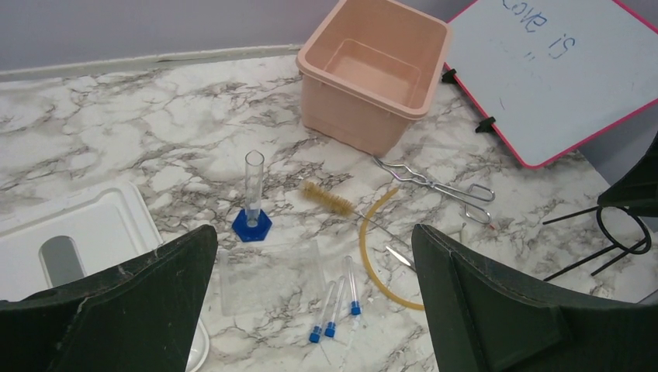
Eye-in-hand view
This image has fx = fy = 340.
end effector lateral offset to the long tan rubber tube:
right 4.6 inches
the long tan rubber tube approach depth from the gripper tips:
4.0 inches
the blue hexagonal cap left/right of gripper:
left
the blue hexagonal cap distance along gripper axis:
7.2 inches
